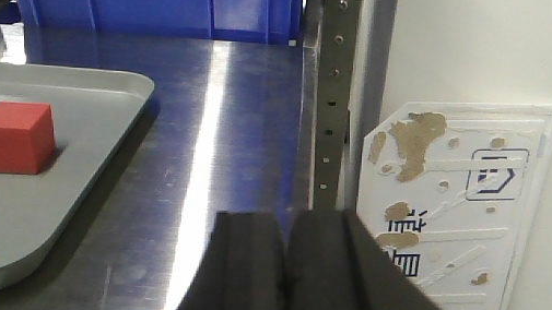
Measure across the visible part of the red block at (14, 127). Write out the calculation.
Physical size ≈ 4.8 cm
Edge pixels: (14, 102), (14, 174)
Size in the image = 174 − 102 = 72 px
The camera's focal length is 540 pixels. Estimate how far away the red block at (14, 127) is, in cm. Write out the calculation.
Depth = focal length × physical size ÷ size in the image = 540 × 4.8 ÷ 72 = 36.0 cm
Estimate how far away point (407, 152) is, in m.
0.859
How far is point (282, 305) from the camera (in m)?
0.084
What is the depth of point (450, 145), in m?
0.859
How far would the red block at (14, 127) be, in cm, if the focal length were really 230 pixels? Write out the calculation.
Depth = focal length × physical size ÷ size in the image = 230 × 4.8 ÷ 72 = 15.3 cm
